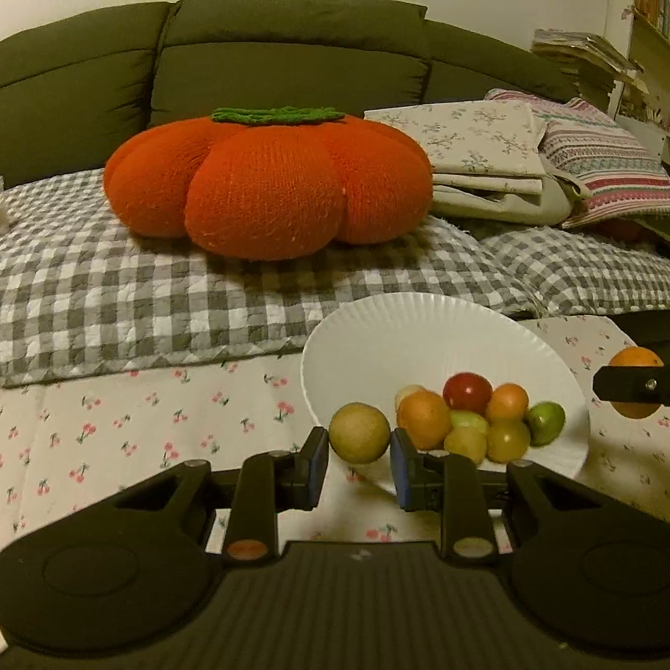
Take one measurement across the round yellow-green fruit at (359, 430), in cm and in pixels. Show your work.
True span ≈ 2.6 cm
Edges: (359, 402), (359, 465)
Span in the image = 465 - 402 = 63 px
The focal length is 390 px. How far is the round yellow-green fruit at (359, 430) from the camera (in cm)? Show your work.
Depth = focal length × true span / span in the image = 390 × 2.6 / 63 = 16.1 cm
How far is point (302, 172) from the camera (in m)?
0.281
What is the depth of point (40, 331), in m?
0.240
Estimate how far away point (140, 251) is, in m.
0.303
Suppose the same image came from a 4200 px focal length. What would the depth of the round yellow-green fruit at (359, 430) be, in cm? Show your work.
Depth = focal length × true span / span in the image = 4200 × 2.6 / 63 = 173.3 cm
